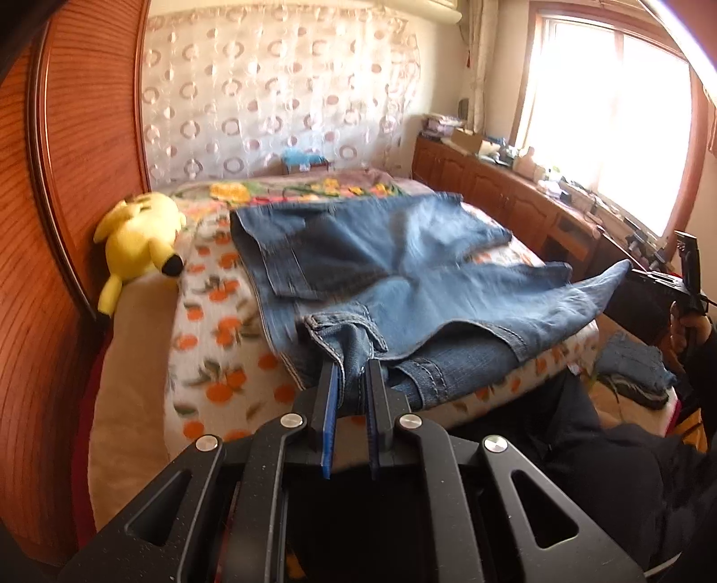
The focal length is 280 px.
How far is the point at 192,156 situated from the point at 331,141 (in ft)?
3.525

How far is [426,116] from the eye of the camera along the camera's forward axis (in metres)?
1.902

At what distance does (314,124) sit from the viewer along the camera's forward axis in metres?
1.774

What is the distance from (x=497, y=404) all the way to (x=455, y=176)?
1938 mm

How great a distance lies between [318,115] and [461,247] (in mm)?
1894

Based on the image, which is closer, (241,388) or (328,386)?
(328,386)

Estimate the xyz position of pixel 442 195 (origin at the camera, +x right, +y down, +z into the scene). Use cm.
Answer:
(21.7, -25.5, 60.3)

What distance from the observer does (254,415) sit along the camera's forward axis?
21.6cm

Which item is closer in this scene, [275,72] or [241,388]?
[241,388]

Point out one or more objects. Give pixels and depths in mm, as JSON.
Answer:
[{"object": "jeans", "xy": [403, 268], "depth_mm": 339}, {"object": "yellow plush", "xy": [138, 237], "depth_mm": 533}, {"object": "orange-print blanket", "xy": [215, 332], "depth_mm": 275}]

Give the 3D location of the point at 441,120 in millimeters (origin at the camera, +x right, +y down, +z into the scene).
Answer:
(706, -1433, 1771)

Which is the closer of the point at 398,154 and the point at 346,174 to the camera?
the point at 346,174

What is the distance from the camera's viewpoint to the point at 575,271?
112.7 centimetres

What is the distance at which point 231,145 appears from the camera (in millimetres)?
1643

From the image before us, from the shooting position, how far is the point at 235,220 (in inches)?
15.00

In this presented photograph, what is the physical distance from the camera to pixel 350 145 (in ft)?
6.404

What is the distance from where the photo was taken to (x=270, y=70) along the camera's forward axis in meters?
1.360

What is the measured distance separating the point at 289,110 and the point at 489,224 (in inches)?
70.41
